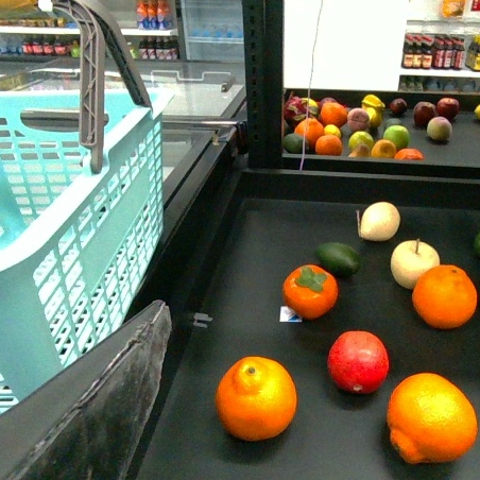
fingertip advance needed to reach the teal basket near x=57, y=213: 6.4 in.
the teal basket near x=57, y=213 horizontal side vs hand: Left.
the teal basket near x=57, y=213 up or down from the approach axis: Down.
